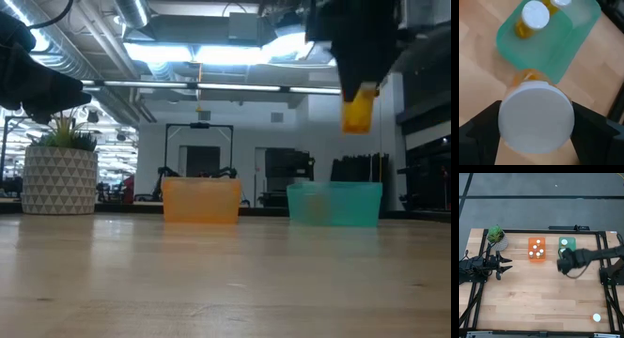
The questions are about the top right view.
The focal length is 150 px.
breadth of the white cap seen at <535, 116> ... 4.5 centimeters
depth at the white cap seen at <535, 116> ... 8.8 centimeters
